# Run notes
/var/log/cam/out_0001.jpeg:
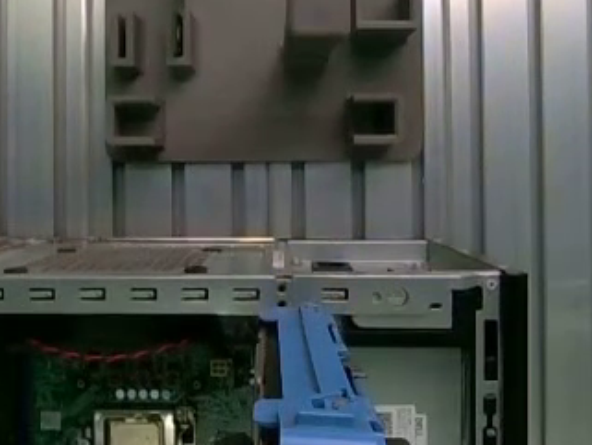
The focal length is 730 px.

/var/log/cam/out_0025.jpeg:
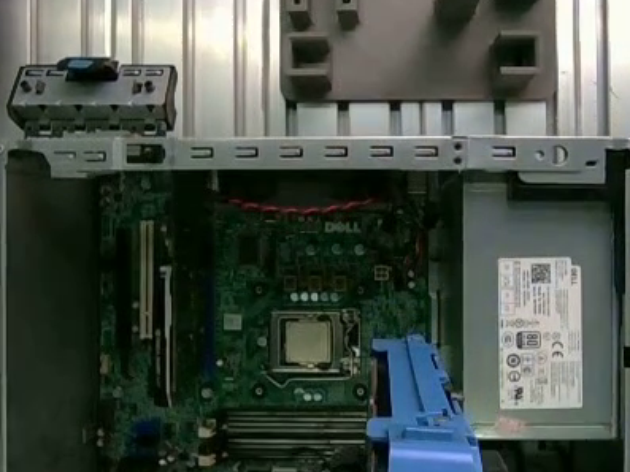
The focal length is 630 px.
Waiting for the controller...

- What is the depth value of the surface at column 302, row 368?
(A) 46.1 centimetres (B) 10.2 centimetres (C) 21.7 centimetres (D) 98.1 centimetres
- (A)
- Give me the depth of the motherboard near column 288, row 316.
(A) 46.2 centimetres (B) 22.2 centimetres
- (A)
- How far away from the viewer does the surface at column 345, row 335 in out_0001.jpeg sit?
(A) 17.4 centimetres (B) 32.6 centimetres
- (B)
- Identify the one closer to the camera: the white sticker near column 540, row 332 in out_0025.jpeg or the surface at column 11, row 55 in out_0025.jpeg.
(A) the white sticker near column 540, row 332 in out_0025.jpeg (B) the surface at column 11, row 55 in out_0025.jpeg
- (A)
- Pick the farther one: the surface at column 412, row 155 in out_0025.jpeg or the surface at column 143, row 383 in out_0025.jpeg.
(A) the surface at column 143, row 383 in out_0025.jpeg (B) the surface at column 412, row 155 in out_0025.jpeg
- (A)
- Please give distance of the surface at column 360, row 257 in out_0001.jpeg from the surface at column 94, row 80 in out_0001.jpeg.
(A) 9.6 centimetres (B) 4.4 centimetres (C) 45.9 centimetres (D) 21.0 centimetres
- (D)
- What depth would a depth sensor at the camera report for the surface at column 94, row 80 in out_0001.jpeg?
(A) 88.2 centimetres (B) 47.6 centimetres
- (B)
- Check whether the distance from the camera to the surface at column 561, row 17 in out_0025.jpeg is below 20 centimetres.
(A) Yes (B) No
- (B)
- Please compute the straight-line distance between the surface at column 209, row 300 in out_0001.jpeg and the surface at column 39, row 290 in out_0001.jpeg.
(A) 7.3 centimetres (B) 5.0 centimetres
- (A)
